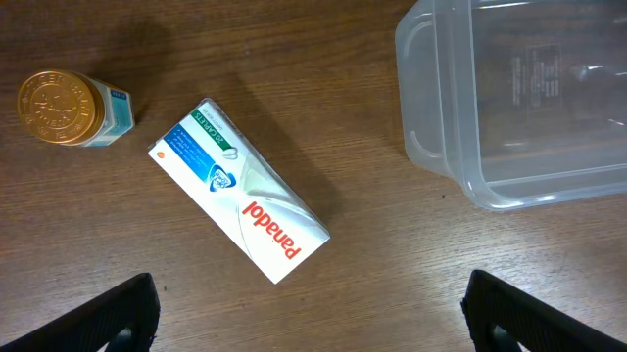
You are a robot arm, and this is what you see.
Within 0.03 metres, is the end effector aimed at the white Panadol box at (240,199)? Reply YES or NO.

NO

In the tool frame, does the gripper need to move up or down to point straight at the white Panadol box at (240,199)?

down

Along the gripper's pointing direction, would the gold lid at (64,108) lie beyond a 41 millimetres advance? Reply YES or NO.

YES

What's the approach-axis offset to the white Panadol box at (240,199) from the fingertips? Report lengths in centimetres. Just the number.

10.6

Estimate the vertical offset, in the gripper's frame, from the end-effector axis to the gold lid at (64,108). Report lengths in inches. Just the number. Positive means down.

-1.3

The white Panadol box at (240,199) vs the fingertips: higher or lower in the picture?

higher

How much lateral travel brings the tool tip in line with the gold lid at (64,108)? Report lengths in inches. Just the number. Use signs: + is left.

+5.1

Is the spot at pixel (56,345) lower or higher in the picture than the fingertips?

lower

